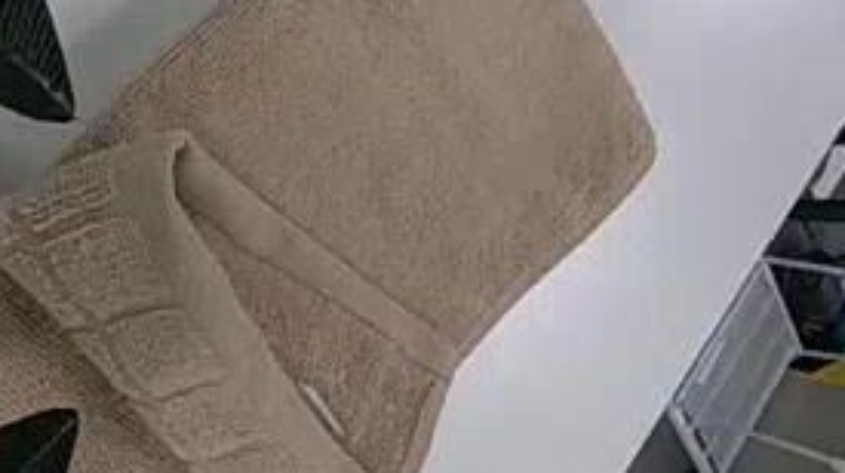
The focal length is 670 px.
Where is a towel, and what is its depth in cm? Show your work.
Pixel: (407, 93)
Opposite edges: (86, 132), (434, 424)
Size in the image = sqrt((434 - 86)**2 + (424 - 132)**2) = 454 px
True size ~ 16.3 cm
Distance = focal length * true size / size in the image = 670 * 16.3 / 454 = 24.1 cm
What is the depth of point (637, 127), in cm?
29.9
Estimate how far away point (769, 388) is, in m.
1.949
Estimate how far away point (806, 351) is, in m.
2.017
